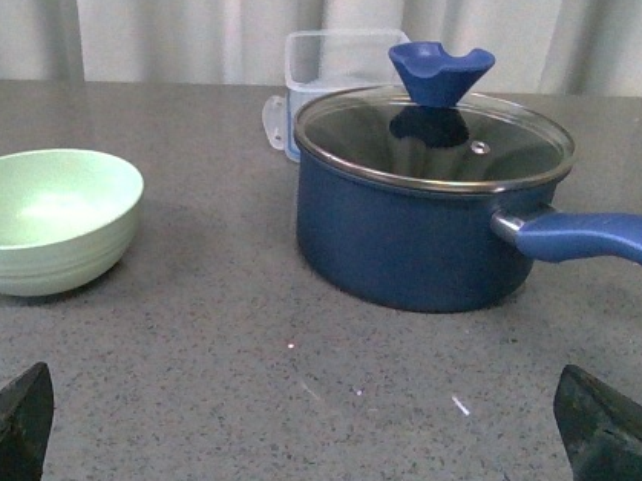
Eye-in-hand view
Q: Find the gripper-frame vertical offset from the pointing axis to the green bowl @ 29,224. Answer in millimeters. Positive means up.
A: -139
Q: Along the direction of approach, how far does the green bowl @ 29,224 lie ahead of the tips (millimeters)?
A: 313
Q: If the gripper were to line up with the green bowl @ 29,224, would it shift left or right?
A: left
